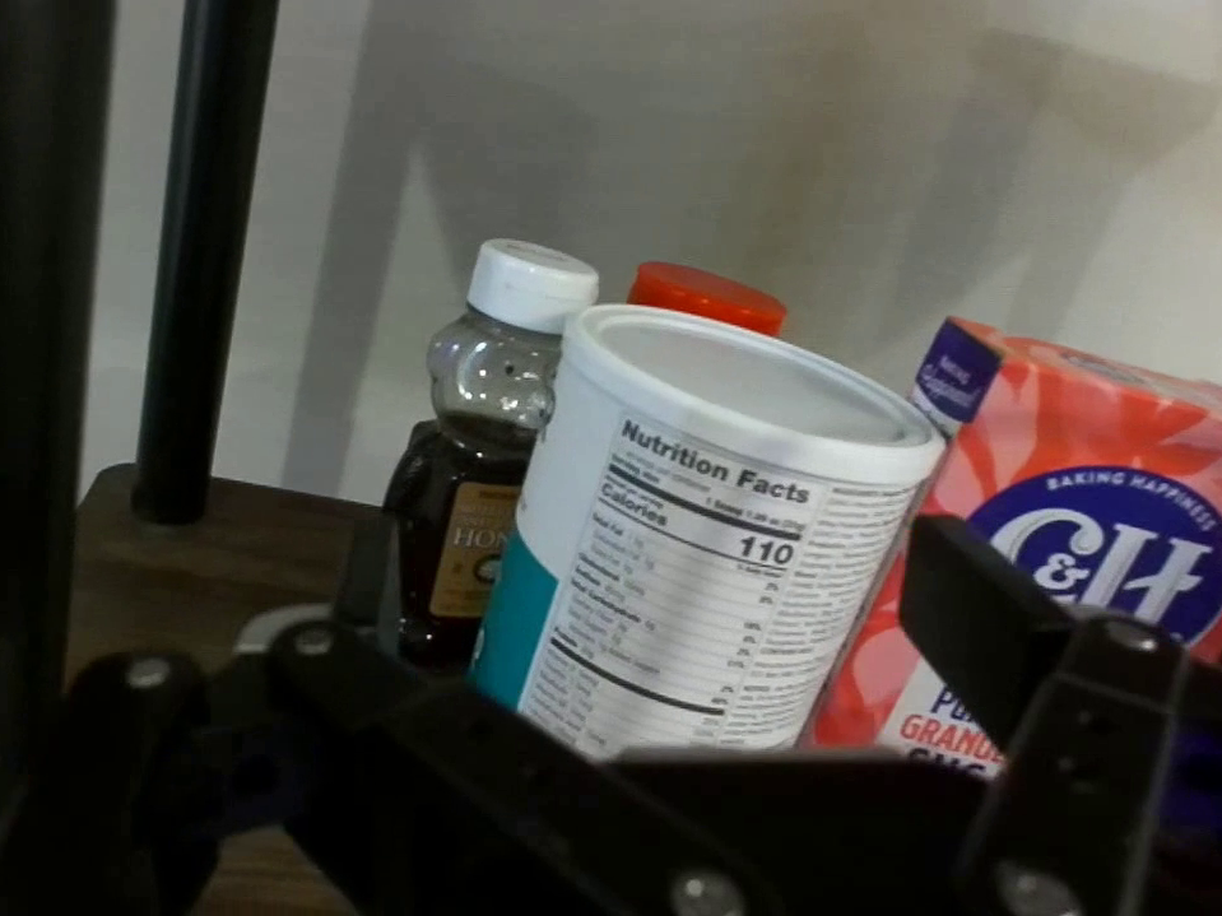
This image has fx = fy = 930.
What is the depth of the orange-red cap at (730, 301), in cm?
31.4
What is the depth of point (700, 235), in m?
0.51
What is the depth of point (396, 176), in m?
0.48
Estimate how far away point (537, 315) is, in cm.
28.6
